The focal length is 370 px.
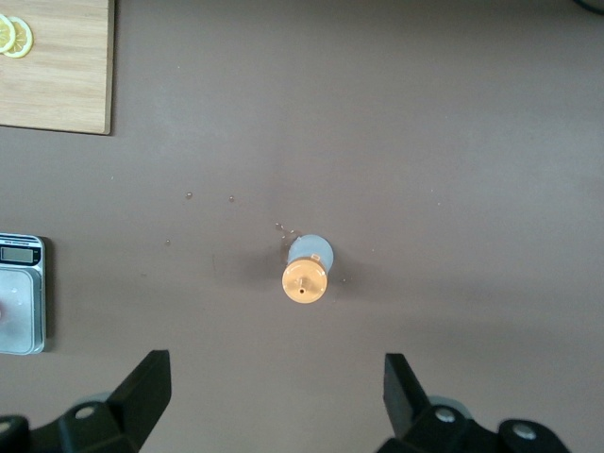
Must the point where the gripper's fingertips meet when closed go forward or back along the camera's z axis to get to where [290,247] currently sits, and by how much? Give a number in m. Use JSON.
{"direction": "forward", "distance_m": 0.417}

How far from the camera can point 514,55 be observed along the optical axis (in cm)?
53.3

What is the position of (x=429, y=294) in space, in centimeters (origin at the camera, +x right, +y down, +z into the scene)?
(20.0, 10.7, 58.2)

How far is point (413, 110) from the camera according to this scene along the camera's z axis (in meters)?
0.55

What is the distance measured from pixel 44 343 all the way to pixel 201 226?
1.116 ft

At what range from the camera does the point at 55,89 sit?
565mm

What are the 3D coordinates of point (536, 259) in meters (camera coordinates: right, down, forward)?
(0.362, 0.048, 0.565)

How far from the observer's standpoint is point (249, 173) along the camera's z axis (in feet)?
1.89

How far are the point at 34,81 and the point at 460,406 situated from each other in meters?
0.86

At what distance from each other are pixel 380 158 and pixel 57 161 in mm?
525

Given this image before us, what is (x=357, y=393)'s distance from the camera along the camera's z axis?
1.999ft

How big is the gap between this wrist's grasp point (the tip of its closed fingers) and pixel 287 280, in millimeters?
269

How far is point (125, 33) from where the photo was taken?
565 mm

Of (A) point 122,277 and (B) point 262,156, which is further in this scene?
(A) point 122,277

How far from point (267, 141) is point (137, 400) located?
489 millimetres

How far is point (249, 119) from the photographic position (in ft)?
1.86

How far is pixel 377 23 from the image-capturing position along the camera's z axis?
54.0 cm

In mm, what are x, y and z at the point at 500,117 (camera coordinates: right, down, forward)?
(295, -166, 544)

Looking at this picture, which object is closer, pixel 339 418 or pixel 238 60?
pixel 238 60

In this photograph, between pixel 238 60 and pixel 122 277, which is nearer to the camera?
pixel 238 60

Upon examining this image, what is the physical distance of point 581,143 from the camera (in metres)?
0.54

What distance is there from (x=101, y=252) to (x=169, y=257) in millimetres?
118

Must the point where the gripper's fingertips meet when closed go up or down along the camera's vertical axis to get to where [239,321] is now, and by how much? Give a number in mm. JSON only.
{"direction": "down", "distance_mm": 96}

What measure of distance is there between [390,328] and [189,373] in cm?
34.9

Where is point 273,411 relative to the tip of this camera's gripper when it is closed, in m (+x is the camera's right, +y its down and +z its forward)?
(-0.043, 0.256, 0.459)
